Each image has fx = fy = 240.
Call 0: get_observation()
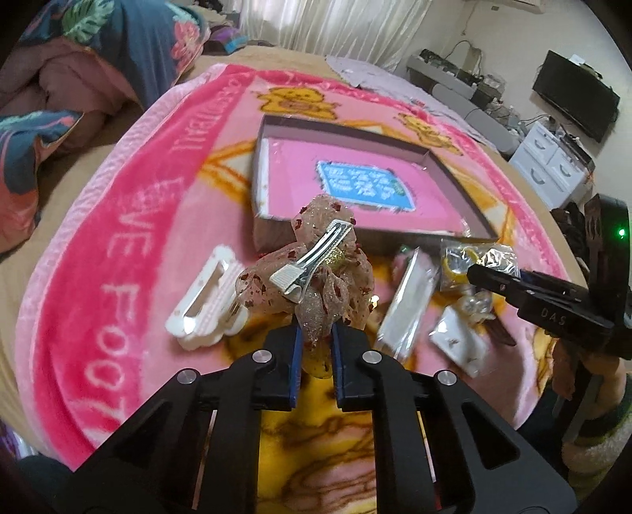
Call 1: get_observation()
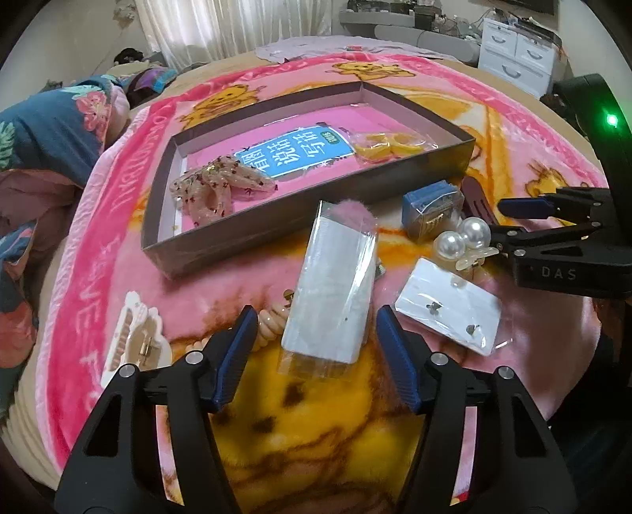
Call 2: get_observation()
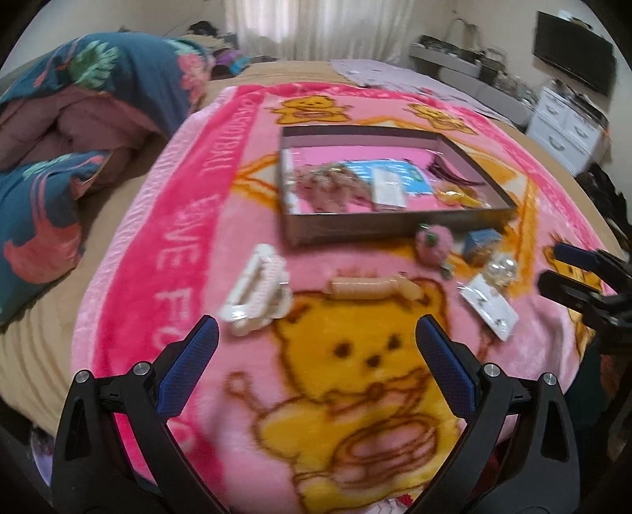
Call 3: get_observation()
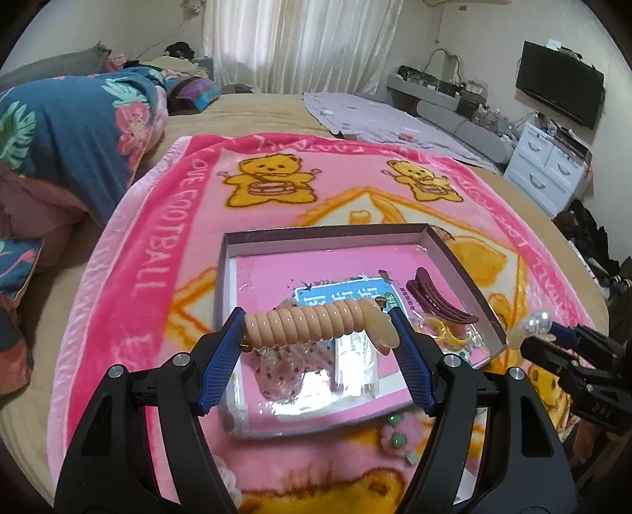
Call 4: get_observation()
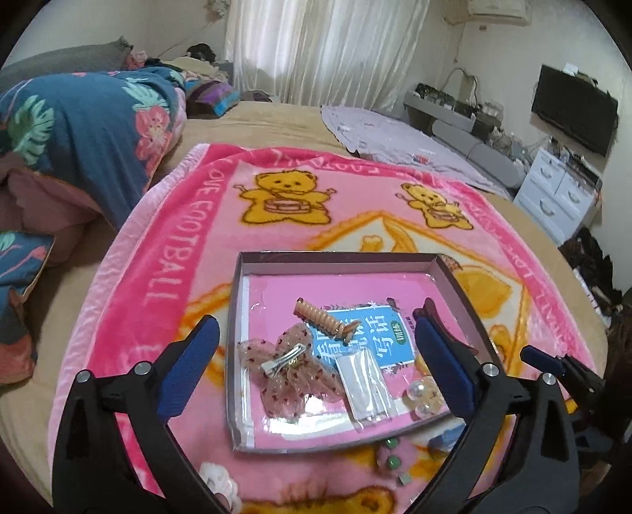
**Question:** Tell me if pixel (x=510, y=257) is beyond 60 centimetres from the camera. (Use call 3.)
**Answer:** Nope.

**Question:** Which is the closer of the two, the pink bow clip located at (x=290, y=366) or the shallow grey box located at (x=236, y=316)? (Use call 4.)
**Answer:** The pink bow clip.

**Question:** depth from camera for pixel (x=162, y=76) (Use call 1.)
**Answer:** 83.6 centimetres.

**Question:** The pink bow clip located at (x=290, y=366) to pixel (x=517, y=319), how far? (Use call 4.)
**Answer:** 41.0 centimetres.

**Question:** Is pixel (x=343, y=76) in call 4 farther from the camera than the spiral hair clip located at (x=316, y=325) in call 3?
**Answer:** Yep.

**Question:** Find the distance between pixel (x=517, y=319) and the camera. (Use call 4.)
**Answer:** 31.9 centimetres.

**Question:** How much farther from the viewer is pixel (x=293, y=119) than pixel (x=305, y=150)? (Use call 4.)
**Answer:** 41.5 centimetres.

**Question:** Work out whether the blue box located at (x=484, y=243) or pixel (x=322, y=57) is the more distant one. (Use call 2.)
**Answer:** Pixel (x=322, y=57).

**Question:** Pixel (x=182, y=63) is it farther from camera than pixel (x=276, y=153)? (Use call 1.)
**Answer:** Yep.

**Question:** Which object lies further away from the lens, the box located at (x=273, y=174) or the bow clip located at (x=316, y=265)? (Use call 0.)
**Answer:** The box.

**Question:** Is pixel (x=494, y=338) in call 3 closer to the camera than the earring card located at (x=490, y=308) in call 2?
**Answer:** Nope.

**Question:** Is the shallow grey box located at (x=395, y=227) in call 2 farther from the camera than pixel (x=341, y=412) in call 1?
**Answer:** Yep.

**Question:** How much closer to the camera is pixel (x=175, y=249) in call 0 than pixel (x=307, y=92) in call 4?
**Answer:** 200.5 centimetres.

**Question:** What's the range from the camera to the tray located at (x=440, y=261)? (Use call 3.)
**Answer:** 33.2 centimetres.

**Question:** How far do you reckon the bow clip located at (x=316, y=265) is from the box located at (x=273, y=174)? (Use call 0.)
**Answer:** 20.7 centimetres.

